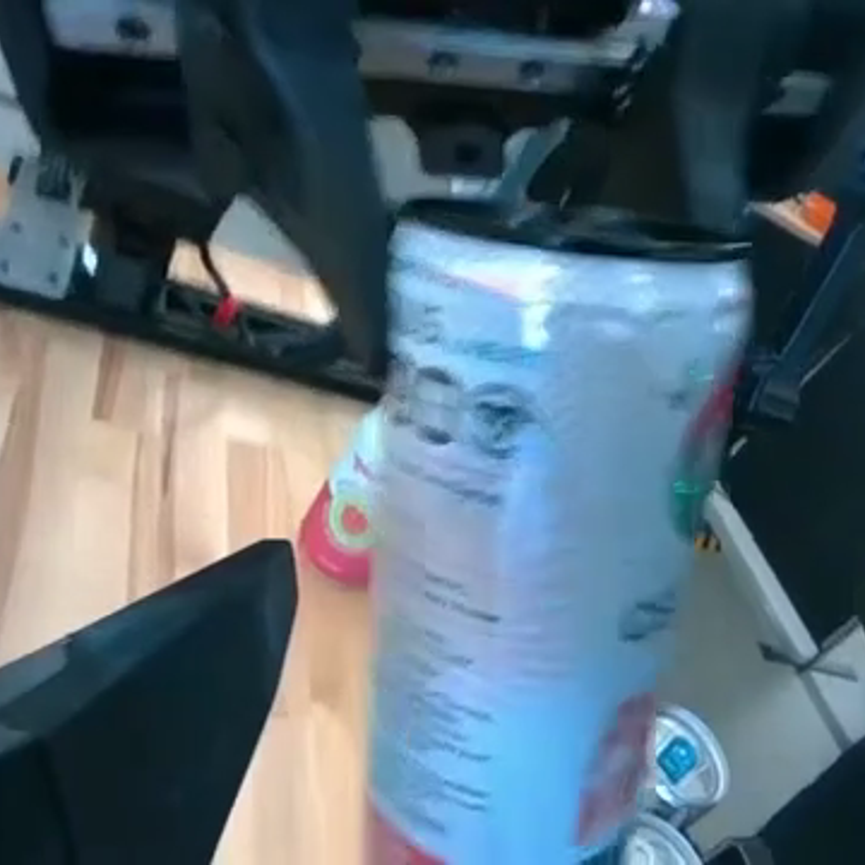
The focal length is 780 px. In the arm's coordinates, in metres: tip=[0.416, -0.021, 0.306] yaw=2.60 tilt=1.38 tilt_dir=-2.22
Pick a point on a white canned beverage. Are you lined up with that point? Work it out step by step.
White canned beverage: at (568, 335)
Going straight down, the gripper lands at: (445, 738)
Error right in the picture ~ -0.016 m, ignoring height (the point only appears right of the landing spot because of the viewpoint)
Error up in the picture ~ 0.015 m
Picture right, in the arm's axes = (cos(yaw), sin(yaw)) = (cos(2.60), sin(2.60)) = (-0.857, 0.516)
Picture up, in the arm's axes = (-sin(yaw), cos(yaw)) = (-0.516, -0.857)
Move = error right * picture right + error up * picture up = -0.016 * (-0.857, 0.516) + 0.015 * (-0.516, -0.857) = (0.006, -0.021) m
Target = tip + move = (0.416, -0.021) + (0.006, -0.021) = (0.422, -0.042) m
Length of the move = sqrt(0.006**2 + (-0.021)**2) = 0.022 m
Lined up (within 0.02 m)? 0.022 >= 0.02, so no
